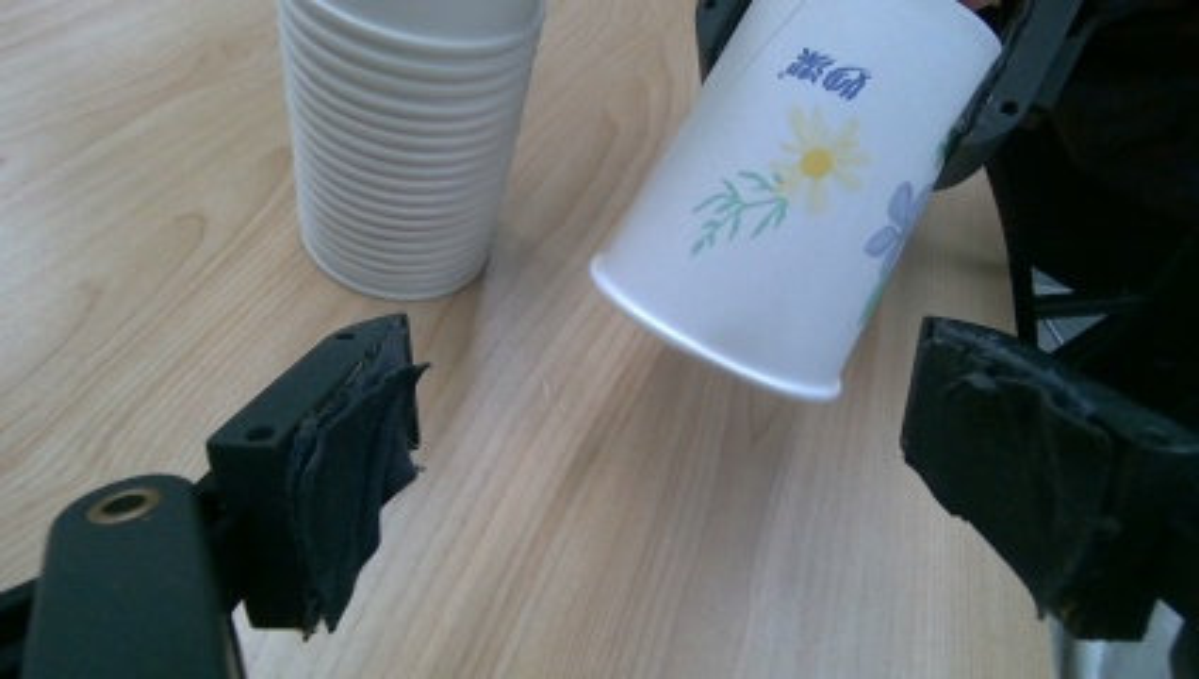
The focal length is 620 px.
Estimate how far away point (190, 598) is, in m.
0.051
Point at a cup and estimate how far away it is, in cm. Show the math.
Location: (747, 261)
Endpoints: (692, 115), (914, 220)
Size in pixels = √((914 − 692)² + (220 − 115)²) = 246 px
Real size ≈ 5.1 cm
Depth = focal length × real size ÷ size in pixels = 620 × 5.1 ÷ 246 = 12.9 cm
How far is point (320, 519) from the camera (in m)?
0.070
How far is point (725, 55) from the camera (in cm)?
13.5
